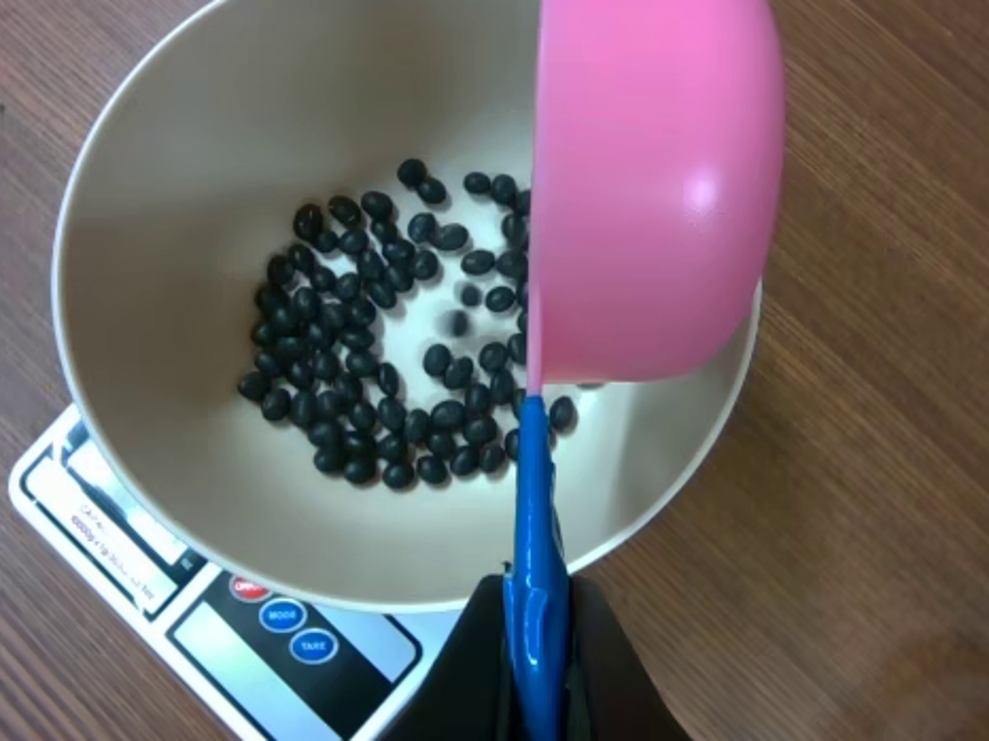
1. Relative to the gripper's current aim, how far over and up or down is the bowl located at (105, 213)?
left: 10.7 centimetres; up: 3.4 centimetres
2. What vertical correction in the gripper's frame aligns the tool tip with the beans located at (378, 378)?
down: 2.5 centimetres
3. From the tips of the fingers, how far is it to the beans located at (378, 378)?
roughly 13.5 centimetres
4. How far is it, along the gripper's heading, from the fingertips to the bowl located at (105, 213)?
roughly 9.5 centimetres
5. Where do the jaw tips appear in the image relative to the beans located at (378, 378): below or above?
below
